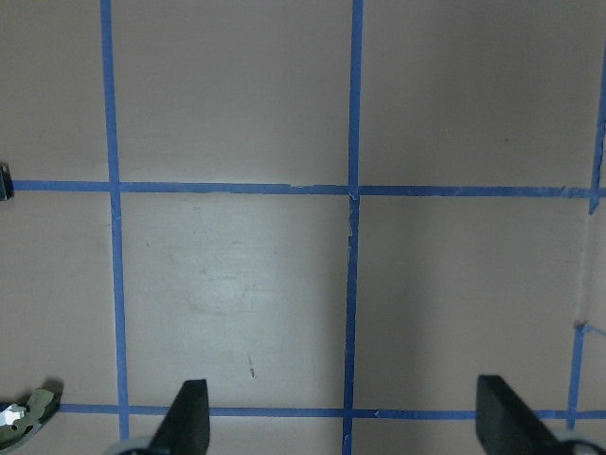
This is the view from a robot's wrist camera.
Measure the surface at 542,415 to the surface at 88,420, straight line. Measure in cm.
Approximately 49 cm.
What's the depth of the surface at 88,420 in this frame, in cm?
Roughly 47 cm from the viewpoint.
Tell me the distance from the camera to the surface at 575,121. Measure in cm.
The camera is 43 cm from the surface at 575,121.
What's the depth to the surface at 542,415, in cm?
Estimated at 47 cm.
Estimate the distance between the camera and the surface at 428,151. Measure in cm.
Maybe 43 cm.
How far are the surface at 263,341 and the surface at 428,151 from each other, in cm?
Close to 26 cm.
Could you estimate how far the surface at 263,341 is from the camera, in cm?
Looks like 46 cm.
